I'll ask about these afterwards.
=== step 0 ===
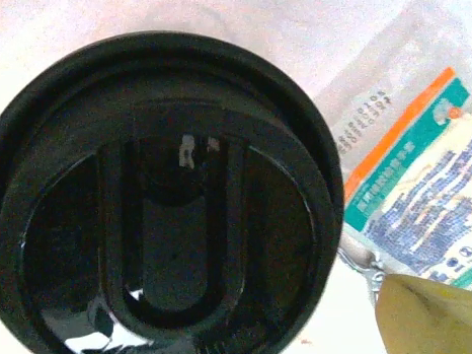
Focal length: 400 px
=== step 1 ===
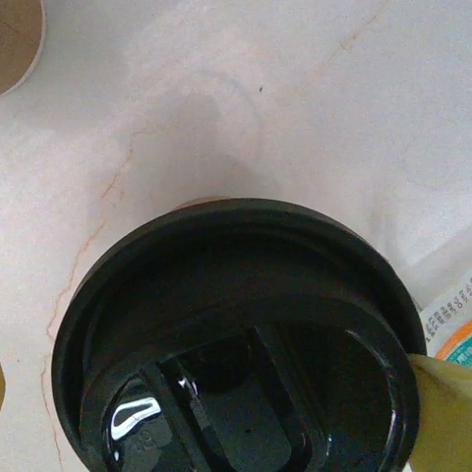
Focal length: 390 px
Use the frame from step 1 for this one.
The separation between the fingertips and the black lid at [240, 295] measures three centimetres.
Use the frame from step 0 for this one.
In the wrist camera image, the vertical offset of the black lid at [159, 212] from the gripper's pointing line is two centimetres up.
